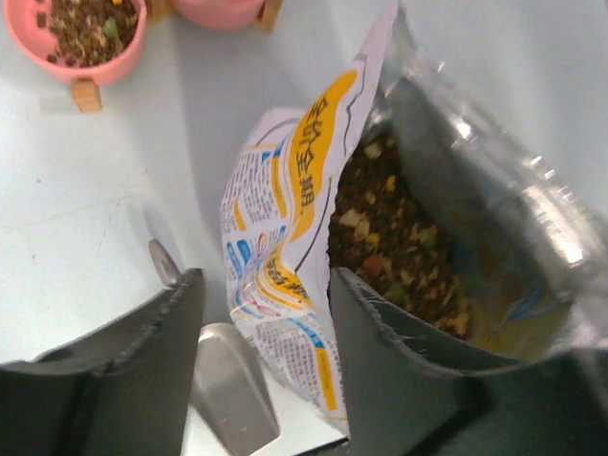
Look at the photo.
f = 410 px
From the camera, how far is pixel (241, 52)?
approximately 47.2 cm
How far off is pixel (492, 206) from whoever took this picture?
approximately 25.0 cm
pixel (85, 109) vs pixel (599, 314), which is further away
pixel (85, 109)
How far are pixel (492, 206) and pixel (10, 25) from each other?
approximately 43.2 cm
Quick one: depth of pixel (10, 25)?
approximately 35.6 cm
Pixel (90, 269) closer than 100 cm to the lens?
yes
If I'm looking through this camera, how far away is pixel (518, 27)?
approximately 59.2 cm
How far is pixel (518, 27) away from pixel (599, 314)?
approximately 52.2 cm
